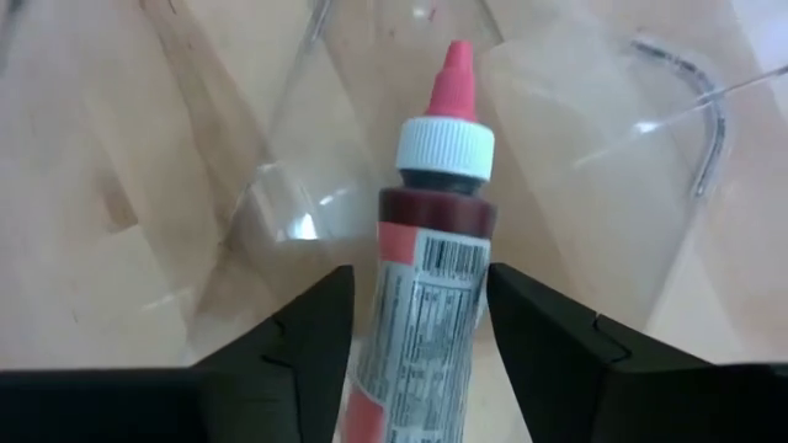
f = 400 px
How far into the scene is the small bottle at pixel x=425, y=289, counting from the camera?
A: 0.162 meters
B: 0.097 meters
=> B
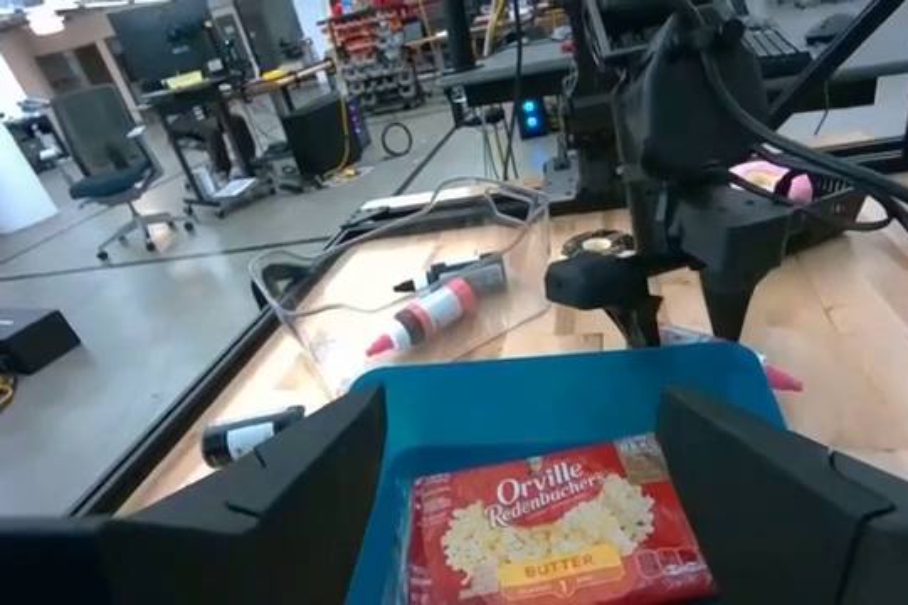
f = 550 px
How far into the scene is the bin at pixel x=439, y=387, counting from the camera?
A: 0.177 meters
B: 0.785 meters
C: 0.373 meters
D: 0.084 meters
=> C
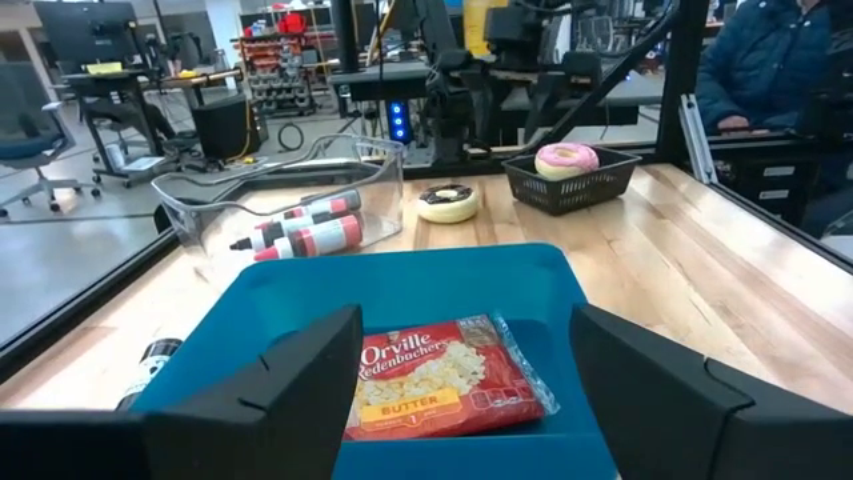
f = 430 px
How far into the scene is the packet at pixel x=447, y=376, counting from the camera?
A: 1.075 meters
B: 0.288 meters
C: 0.556 meters
=> B
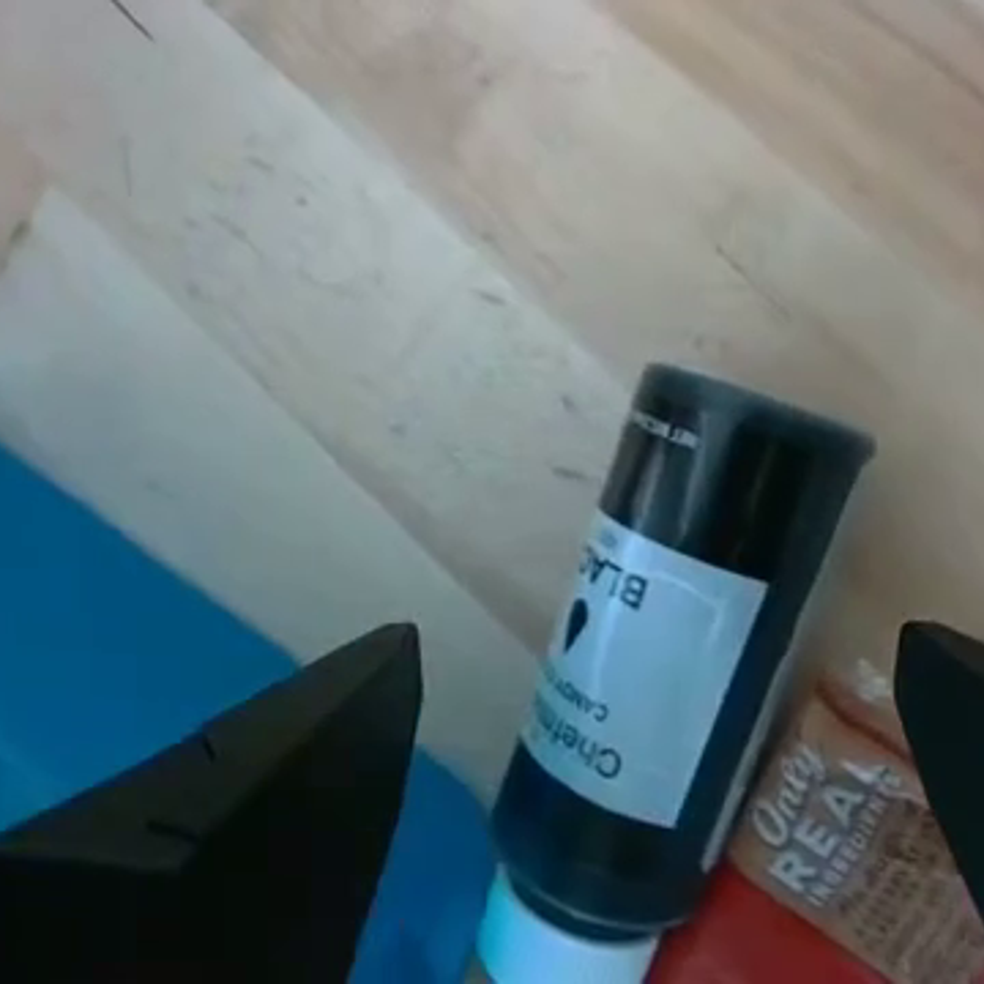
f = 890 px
How far into the scene is the white label at pixel x=662, y=660, counting from the camera?
A: 0.119 meters
B: 0.254 meters
=> A
